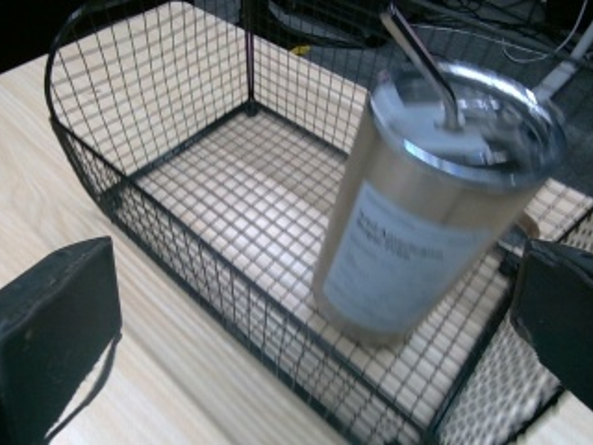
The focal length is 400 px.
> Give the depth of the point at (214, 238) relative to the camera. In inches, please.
approximately 13.4 inches
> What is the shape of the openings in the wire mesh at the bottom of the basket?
Roughly square.
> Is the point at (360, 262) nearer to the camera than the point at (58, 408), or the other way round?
the point at (58, 408)
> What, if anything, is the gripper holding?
It appears to be holding nothing.
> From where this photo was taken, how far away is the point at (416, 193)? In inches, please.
approximately 6.7 inches
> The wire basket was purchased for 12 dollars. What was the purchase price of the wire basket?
12 dollars.
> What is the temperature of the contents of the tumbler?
The temperature of any contents cannot be determined from the photo.
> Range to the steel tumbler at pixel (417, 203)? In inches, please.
approximately 6.8 inches
